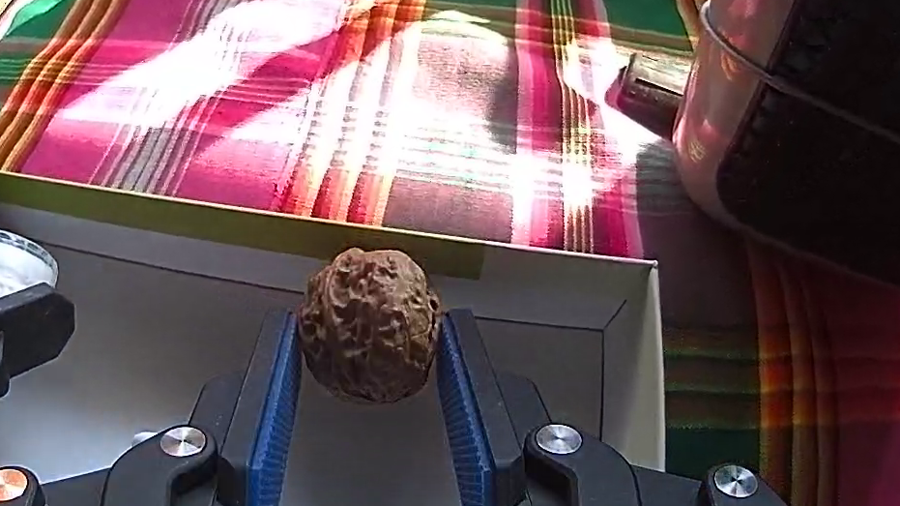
the walnut, width
[cm]
2.7 cm
